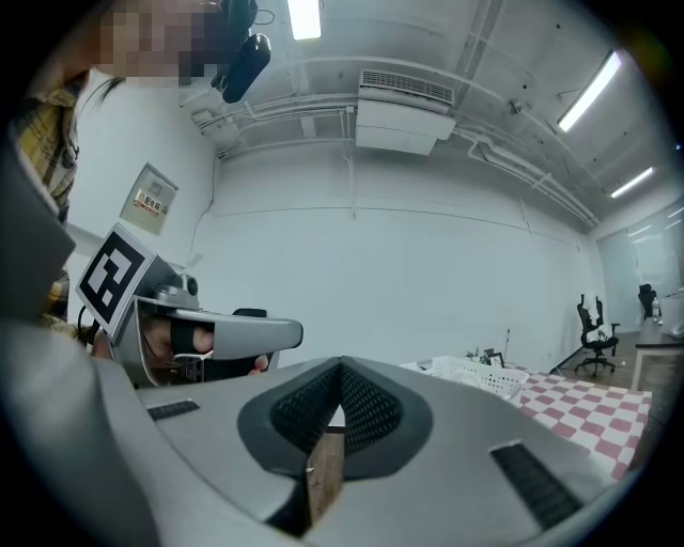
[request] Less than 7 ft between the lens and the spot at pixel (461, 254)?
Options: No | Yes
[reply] Yes
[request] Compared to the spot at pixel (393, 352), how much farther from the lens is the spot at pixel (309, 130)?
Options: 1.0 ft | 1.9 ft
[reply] 1.0 ft
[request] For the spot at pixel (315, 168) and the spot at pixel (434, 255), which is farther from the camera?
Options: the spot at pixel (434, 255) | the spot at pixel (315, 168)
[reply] the spot at pixel (315, 168)
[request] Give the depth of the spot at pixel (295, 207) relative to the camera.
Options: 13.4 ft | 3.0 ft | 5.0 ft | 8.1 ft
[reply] 5.0 ft
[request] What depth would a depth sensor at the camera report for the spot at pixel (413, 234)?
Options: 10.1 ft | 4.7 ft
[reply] 4.7 ft
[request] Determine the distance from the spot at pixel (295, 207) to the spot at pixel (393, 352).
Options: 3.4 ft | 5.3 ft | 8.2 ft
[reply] 5.3 ft
